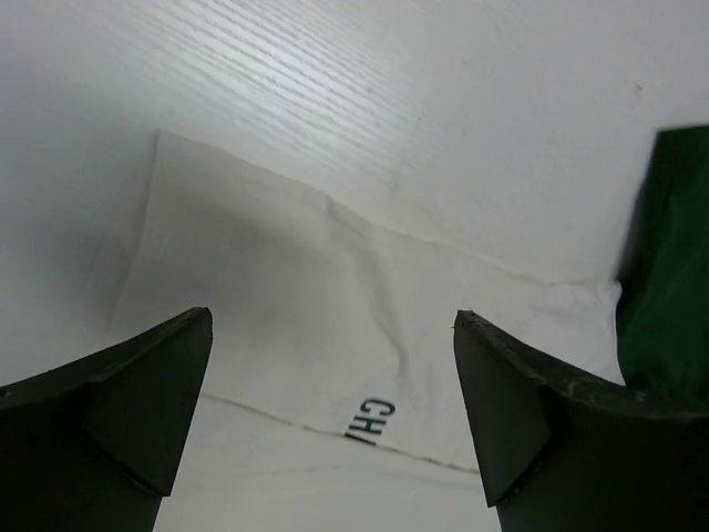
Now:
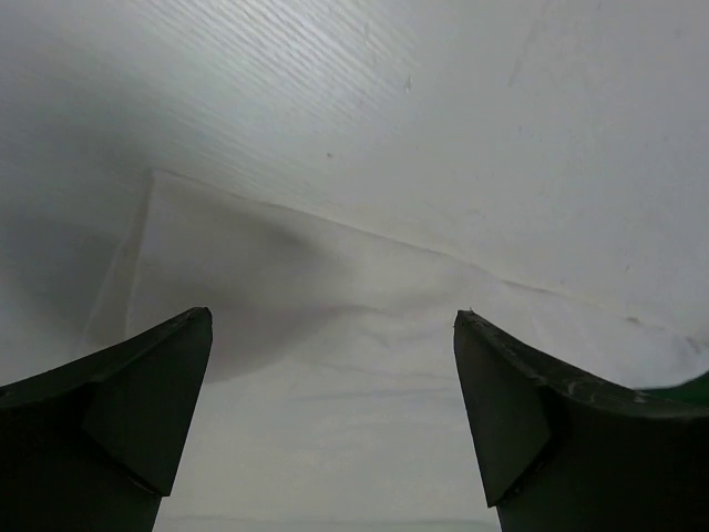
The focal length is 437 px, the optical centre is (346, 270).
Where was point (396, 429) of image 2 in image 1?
[335, 502]
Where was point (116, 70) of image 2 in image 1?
[40, 231]
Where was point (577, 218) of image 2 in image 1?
[489, 302]
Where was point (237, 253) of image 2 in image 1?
hidden
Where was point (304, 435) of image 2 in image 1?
[242, 509]
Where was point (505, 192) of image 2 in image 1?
[406, 287]
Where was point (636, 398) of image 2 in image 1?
on the gripper
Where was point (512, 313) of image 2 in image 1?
[438, 390]
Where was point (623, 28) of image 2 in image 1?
[495, 141]
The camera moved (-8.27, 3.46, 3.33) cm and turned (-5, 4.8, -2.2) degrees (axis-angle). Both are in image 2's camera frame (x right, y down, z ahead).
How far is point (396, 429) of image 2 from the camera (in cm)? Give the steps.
Same point in image 1: (335, 502)
Lens distortion: small
Without the rotation = (335, 502) rotated by (5, -4.8, 2.2) degrees = (291, 455)
Disparity in x = 291 - 396 = -105 px
Pixels from centre = 291 - 346 = -55 px
Depth = (focal length × move right - pixels from centre × move ahead) / disparity = (437 × (-8.27) - (-55) × 3.33) / (-105) = (-3613.99 - (-183.15)) / (-105) = -3430.84 / (-105) = 32.7 cm
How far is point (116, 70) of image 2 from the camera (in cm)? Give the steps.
Same point in image 1: (40, 231)
Lens distortion: small
Without the rotation = (40, 231) rotated by (5, -4.8, 2.2) degrees = (-20, 175)
Disparity in x = -20 - 116 = -136 px
Pixels from centre = -20 - 346 = -366 px
Depth = (focal length × move right - pixels from centre × move ahead) / disparity = (437 × (-8.27) - (-366) × 3.33) / (-136) = (-3613.99 - (-1218.78)) / (-136) = -2395.21 / (-136) = 17.6 cm
